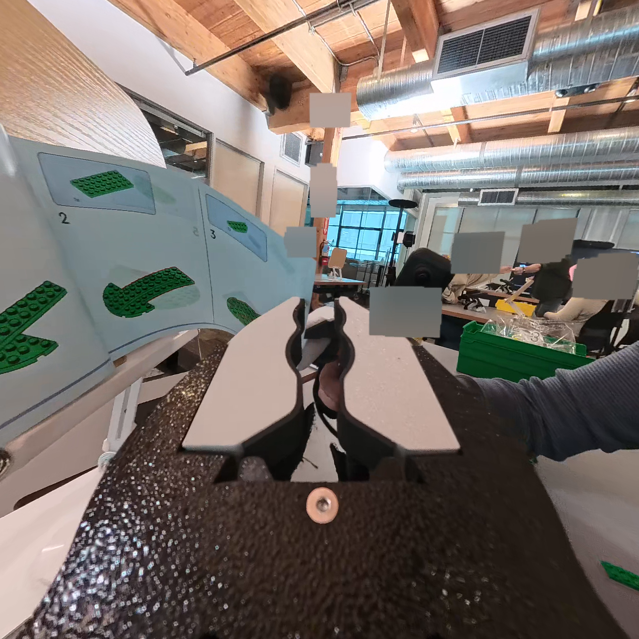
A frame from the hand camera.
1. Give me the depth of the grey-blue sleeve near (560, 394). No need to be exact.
1 ft
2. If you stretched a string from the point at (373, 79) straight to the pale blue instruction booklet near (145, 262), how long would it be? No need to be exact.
12 ft
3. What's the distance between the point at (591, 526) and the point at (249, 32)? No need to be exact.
16 ft
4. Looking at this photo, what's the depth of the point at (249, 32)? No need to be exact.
10 ft
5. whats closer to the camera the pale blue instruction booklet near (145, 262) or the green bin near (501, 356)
the pale blue instruction booklet
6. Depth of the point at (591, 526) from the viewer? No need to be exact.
1 ft
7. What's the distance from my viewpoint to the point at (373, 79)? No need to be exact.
9 ft
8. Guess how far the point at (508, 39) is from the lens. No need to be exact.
7 ft
